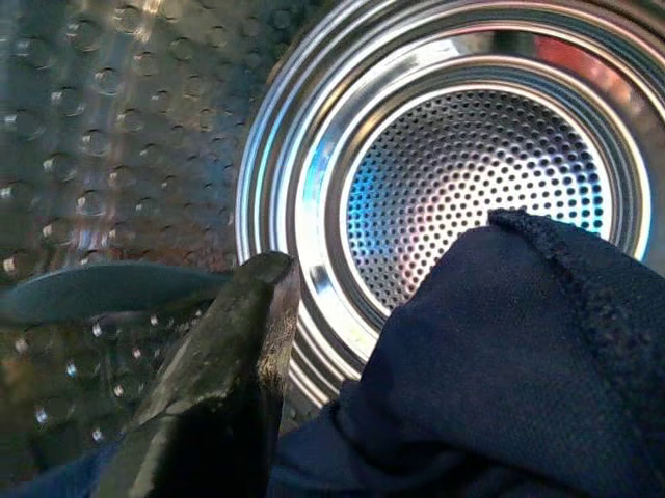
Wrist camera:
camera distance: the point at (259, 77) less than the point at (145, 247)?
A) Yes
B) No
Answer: B
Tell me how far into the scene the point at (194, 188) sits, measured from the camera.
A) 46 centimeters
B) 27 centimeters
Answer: A
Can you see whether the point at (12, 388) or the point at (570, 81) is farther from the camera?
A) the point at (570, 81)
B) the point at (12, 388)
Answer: A
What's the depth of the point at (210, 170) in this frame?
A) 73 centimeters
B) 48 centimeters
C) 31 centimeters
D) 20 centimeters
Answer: B
